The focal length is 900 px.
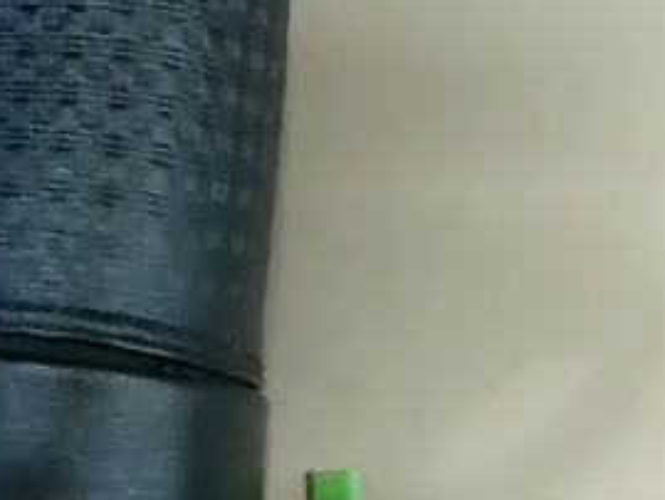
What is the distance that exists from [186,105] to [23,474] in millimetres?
50

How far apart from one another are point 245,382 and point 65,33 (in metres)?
0.050

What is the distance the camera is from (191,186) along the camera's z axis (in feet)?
0.369

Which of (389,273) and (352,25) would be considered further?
(389,273)

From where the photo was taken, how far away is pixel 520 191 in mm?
178

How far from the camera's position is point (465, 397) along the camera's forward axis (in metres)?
0.201

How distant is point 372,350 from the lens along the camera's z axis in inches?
7.62

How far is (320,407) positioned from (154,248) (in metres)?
0.099

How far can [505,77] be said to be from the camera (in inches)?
6.57

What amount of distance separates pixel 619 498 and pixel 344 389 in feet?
0.275

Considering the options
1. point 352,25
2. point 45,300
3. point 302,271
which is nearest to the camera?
point 45,300

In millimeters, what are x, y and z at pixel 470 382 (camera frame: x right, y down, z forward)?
(31, 29, 200)

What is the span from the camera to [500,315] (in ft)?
0.628

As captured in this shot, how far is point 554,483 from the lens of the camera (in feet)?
0.712

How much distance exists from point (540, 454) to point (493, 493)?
1.6cm

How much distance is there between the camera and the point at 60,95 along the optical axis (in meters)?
0.104

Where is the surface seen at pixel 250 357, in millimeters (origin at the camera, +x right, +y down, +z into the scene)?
(-11, 14, 118)

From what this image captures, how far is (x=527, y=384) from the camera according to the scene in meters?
0.201

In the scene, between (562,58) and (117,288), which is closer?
(117,288)

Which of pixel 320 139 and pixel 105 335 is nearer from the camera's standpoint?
pixel 105 335

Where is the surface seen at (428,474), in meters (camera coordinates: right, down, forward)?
(0.024, 0.054, 0.212)

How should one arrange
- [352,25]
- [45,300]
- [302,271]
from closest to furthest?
[45,300], [352,25], [302,271]
